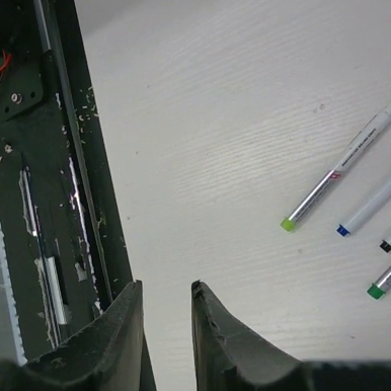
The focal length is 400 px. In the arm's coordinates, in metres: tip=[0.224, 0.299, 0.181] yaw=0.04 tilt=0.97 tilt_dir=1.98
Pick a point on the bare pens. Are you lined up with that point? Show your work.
Bare pens: at (345, 161)
Going straight down, the gripper lands at: (272, 262)
Gap right in the image ≈ 0.052 m
Gap up in the image ≈ 0.071 m
Image right, in the arm's axes = (cos(yaw), sin(yaw)) = (cos(0.04), sin(0.04)) = (0.999, 0.040)
Image up, in the arm's axes = (-sin(yaw), cos(yaw)) = (-0.040, 0.999)
Move = gap right × image right + gap up × image up = 0.052 × (0.999, 0.040) + 0.071 × (-0.040, 0.999) = (0.049, 0.073) m
Target = tip + move = (0.224, 0.299) + (0.049, 0.073) = (0.273, 0.372) m
Distance to move = √(0.049² + 0.073²) = 0.088 m
Lined up (within 0.02 m)? 0.088 ≥ 0.02, so no
